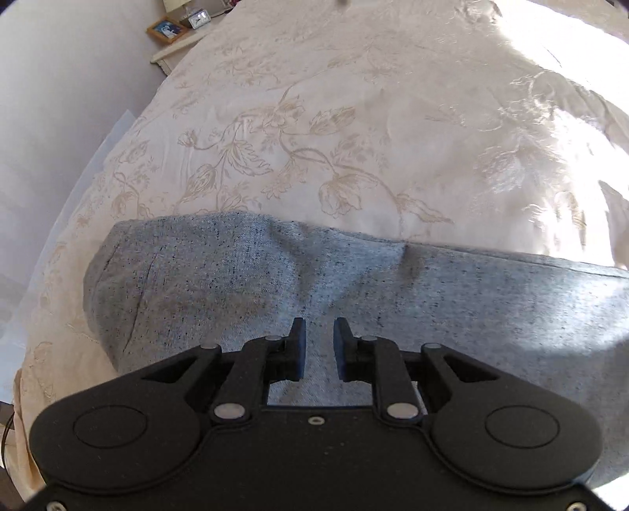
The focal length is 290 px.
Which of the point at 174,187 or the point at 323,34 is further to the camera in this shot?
the point at 323,34

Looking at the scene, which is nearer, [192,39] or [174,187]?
[174,187]

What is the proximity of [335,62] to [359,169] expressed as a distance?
9.36 inches

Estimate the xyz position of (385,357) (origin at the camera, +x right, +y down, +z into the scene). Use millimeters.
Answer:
(22, 32, 88)

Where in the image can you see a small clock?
[198,17]

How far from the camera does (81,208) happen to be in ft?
1.29

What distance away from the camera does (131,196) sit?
34.2 cm

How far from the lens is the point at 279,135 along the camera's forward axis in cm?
31.1

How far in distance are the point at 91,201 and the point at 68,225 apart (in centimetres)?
8.4

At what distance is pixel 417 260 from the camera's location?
20.9cm

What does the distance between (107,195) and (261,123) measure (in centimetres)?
27.3

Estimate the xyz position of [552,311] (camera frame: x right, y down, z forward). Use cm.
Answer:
(17.6, 3.9, 16.5)

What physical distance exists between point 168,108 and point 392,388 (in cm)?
58.7

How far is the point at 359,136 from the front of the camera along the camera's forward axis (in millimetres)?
278

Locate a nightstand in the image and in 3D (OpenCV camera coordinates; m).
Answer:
(177, 43), at (-0.715, -1.094, 1.044)

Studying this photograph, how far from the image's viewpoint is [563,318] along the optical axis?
160mm

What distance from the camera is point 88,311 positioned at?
0.759 feet

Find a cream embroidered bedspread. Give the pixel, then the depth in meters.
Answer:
(354, 137), 0.280 meters

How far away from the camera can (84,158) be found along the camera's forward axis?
0.90 m

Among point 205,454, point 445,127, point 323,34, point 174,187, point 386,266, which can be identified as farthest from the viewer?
point 323,34
